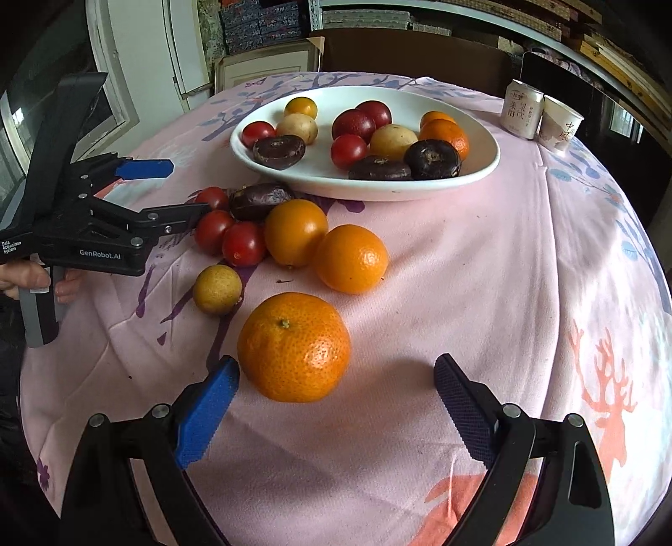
Q: Camera distance of the spot at 340,481?
A: about 8.6 cm
Q: Depth to the spot at 135,281, please.
A: about 15.8 cm
Q: Can you tell me which is farther away, the spot at 428,245 or the spot at 284,303?
A: the spot at 428,245
